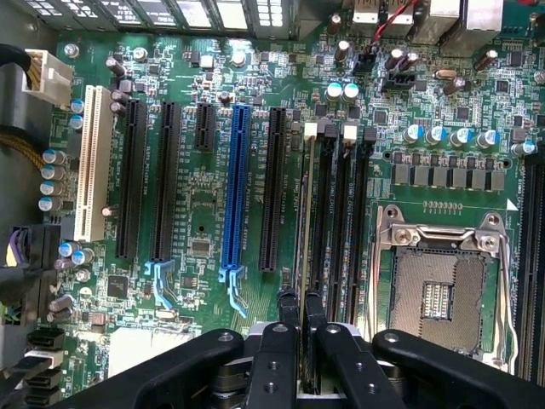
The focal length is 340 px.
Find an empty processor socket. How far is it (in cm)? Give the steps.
Position in the image: (435, 290)
Edge pixels: (392, 294), (479, 302)
Apparent size = √((479 − 392)² + (302 − 294)²) = 87 px
Real size ≈ 4.8 cm
Distance from the camera = focal length × real size / apparent size = 340 × 4.8 / 87 = 18.8 cm
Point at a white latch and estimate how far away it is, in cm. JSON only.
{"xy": [311, 129], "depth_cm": 17.2}
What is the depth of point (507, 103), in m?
0.185
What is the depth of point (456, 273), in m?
0.184
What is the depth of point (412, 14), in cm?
17.3
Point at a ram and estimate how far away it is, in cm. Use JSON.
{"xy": [305, 221], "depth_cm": 18.7}
